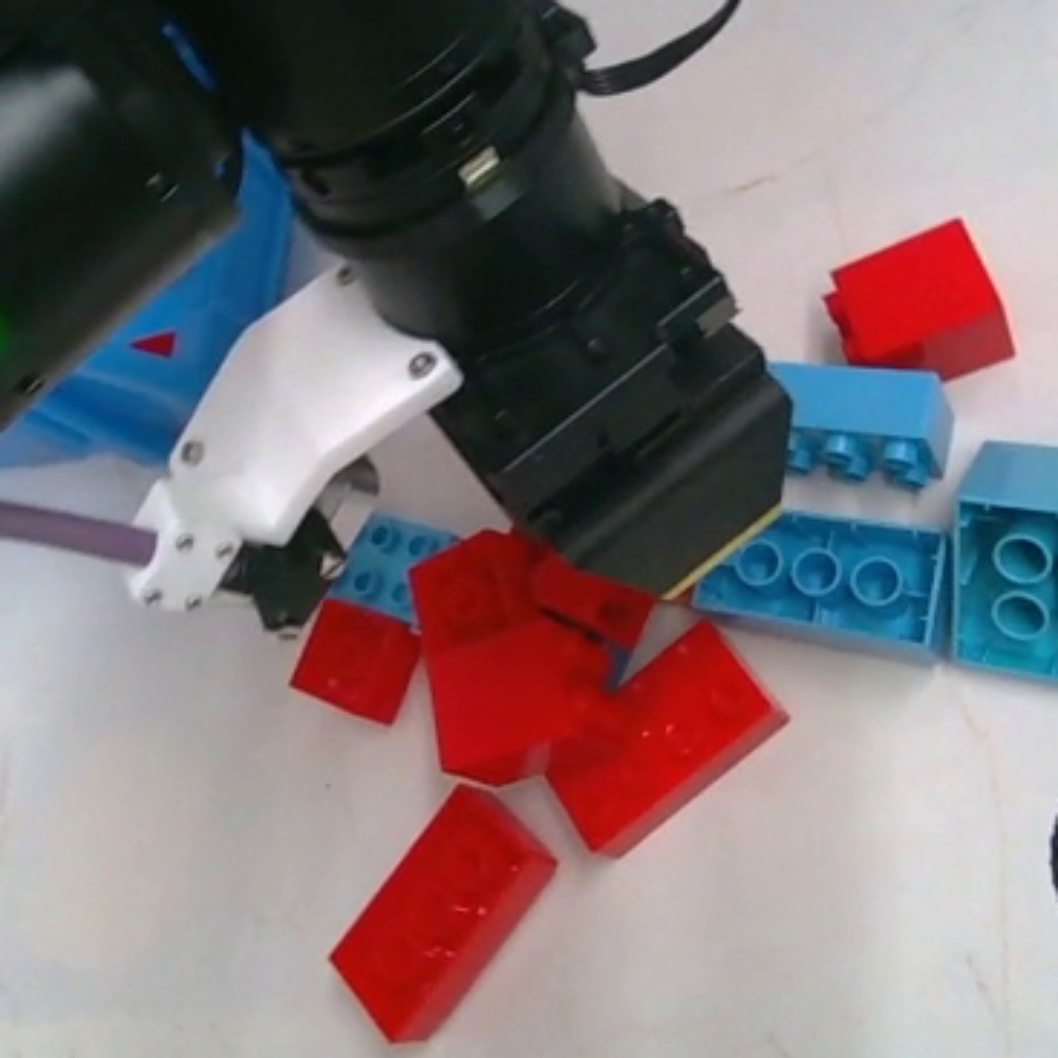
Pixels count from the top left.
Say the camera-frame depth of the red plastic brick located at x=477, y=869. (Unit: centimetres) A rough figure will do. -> From the lens, the red plastic brick located at x=477, y=869 is about 31 cm away.
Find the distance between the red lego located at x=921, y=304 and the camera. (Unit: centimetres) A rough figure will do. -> Along the camera's viewing axis, the red lego located at x=921, y=304 is 31 cm out.
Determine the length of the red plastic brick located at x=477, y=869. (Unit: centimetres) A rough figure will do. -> Based on the photo, the length of the red plastic brick located at x=477, y=869 is estimated at 7 cm.
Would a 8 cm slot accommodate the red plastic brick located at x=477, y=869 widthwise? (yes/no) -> yes
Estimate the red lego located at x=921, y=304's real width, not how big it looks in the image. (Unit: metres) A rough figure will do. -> In reality, the red lego located at x=921, y=304 is 0.04 m wide.
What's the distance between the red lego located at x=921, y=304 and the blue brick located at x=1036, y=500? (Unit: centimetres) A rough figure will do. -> Measured point to point, the red lego located at x=921, y=304 and the blue brick located at x=1036, y=500 are 7 cm apart.
